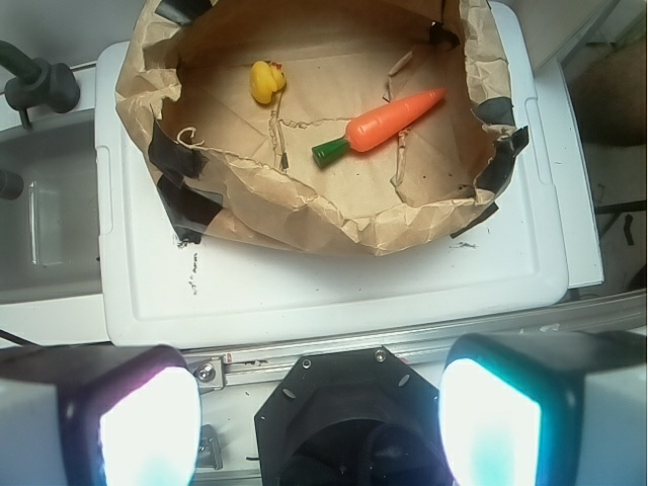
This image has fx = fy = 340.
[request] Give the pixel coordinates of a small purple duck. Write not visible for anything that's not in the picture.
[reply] not visible
[request] Estimate the camera's range to the carrot. Write not visible for anything that's not in the picture.
[reply] From the viewpoint of this photo, the carrot is 275 millimeters away.
[request] Tell me the distance between the camera and the yellow duck. Write not visible for anything that's not in the picture.
[reply] The distance from the camera to the yellow duck is 275 millimeters.
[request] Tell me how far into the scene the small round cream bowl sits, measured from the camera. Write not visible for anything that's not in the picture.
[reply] not visible
[request] what is distance of point (82, 173) to the camera
[reply] The distance from the camera to point (82, 173) is 308 millimeters.
[request] Guess how far point (512, 55) is from the lens.
[reply] Along the camera's viewing axis, point (512, 55) is 294 millimeters out.
